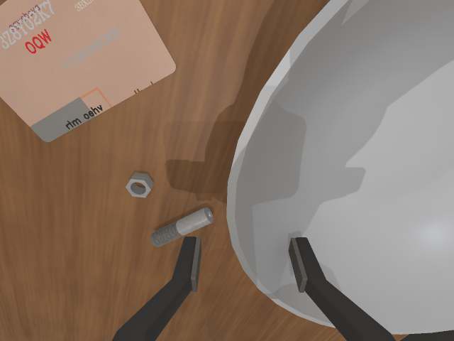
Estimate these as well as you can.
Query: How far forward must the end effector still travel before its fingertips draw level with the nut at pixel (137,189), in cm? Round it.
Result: 3 centimeters
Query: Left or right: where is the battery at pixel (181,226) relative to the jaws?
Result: left
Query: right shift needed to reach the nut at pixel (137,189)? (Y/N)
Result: N
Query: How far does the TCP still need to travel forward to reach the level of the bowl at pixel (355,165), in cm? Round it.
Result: 3 centimeters
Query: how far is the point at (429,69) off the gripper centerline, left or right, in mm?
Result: 80 millimeters right
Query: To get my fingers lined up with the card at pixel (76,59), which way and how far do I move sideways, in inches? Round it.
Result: 3 inches left
